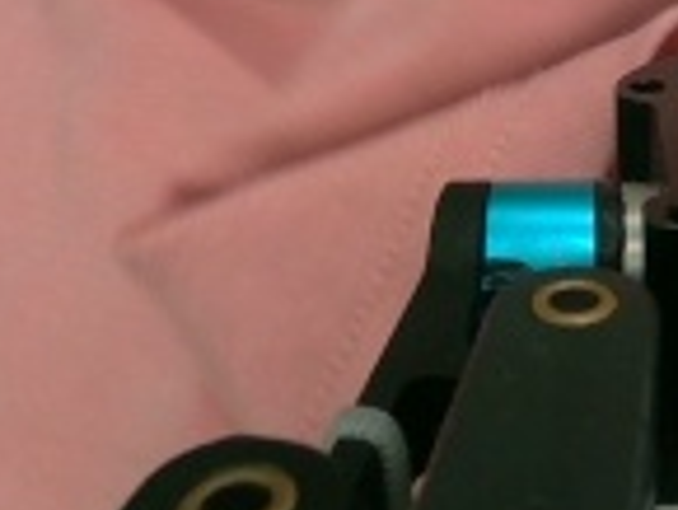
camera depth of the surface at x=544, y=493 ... 0.055 m
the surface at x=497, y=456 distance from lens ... 0.058 m
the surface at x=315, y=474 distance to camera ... 0.061 m
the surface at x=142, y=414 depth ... 0.164 m
